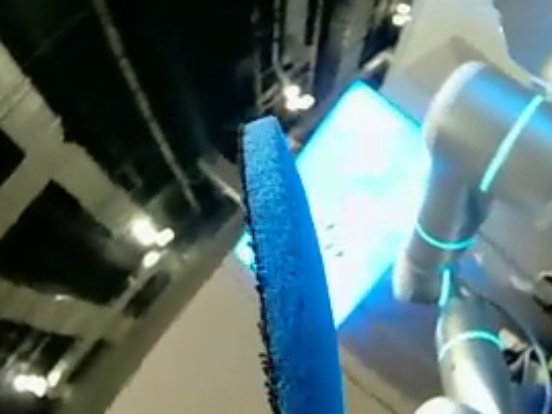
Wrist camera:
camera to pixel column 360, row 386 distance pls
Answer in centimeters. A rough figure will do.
216 centimeters
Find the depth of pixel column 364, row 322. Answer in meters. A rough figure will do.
2.20 meters
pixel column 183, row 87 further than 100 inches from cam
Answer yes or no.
Yes
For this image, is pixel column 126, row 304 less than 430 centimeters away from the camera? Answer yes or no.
No
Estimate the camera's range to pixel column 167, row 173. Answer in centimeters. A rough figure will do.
545 centimeters
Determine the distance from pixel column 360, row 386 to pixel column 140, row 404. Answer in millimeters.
1314 millimeters
